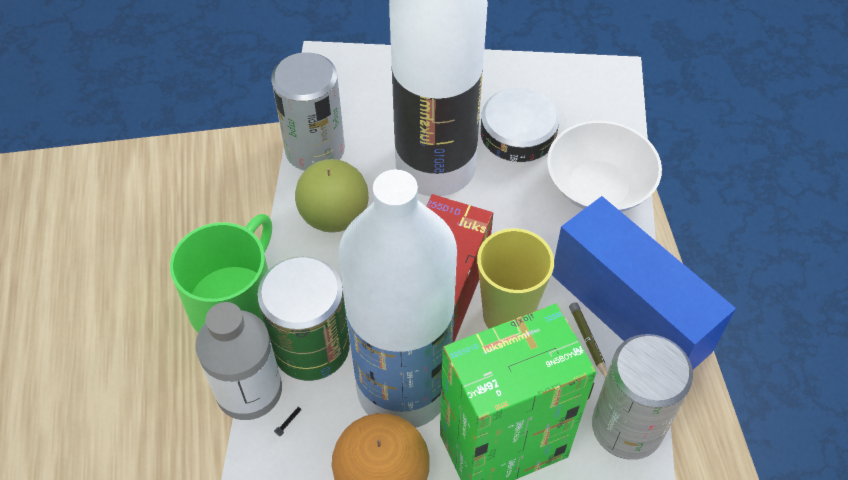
Is the block at x=637, y=282 or the spot at x=86, y=15 the nearer one?
Answer:
The block at x=637, y=282.
Can you tell how far the bowl at x=604, y=164 is from the camera, in cm?
Answer:
105.8 cm.
What is the range offset of the spot at x=826, y=254 behind the can at x=305, y=317, in cm?
Answer:
122.8 cm.
Estimate depth: the spot at x=222, y=199. (Unit: cm)
Answer:
103.7 cm.
Guess how far the spot at x=670, y=272 is from the lens. (Unit: cm)
Answer:
88.5 cm.
distance camera the spot at x=657, y=282
(Unit: cm)
Answer:
87.9 cm.
